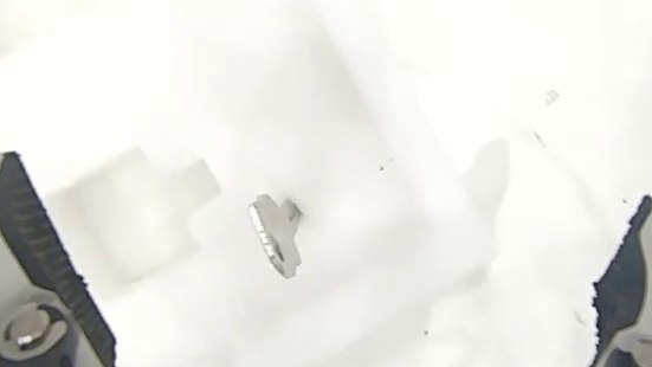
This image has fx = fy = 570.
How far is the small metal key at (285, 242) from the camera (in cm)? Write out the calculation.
Physical size: about 2.5 cm
Opposite edges: (268, 195), (296, 269)
Size in pixels = sqrt((296 - 268)^2 + (269 - 195)^2) = 79 px
Depth = focal length * physical size / size in pixels = 570 * 2.5 / 79 = 18.0 cm
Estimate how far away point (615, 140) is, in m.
0.211
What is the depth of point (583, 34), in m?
0.206
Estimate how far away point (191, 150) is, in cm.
17.7
